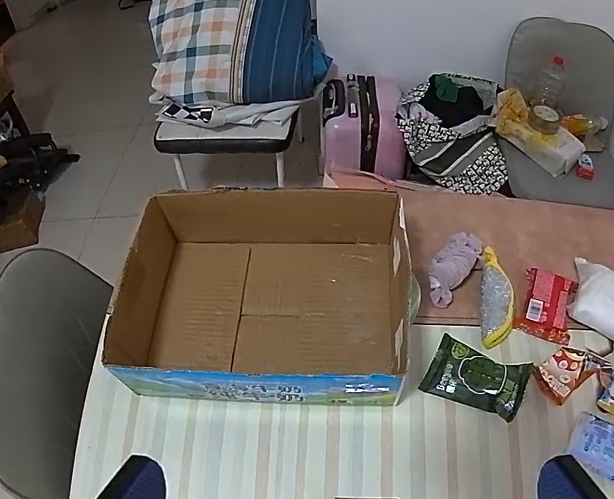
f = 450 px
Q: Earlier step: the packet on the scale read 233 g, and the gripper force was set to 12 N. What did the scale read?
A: The scale read 233 g.
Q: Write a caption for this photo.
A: An empty cardboard box sits on a striped table beside an assortment of small packets and soft items.
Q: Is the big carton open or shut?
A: Open at the top
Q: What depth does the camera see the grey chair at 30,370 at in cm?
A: roughly 50.4 cm
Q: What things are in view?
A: In view are a cardboard box, a green packet, red packets, a lilac cloth bundle, a yellow and grey item, a white bag, chairs, a pink suitcase, pillows and a clear bottle with a red cap.
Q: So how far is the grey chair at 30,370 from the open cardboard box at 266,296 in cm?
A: roughly 33.8 cm
